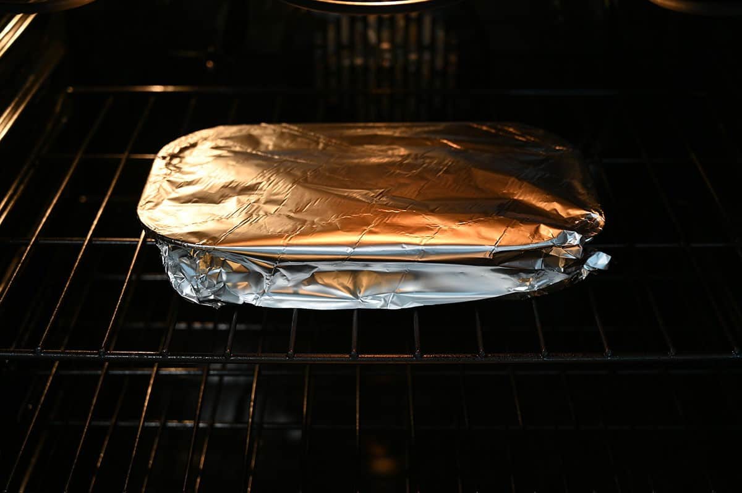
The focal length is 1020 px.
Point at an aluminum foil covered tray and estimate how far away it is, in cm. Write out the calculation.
Location: (371, 212)
Endpoints: (138, 212), (601, 212)
Apparent size = 601 - 138 = 463 px
Physical size ≈ 35.0 cm
Distance = focal length · physical size / apparent size = 1020 · 35.0 / 463 = 77.1 cm
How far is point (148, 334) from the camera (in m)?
0.960
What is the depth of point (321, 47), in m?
1.004
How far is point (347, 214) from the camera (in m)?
0.768
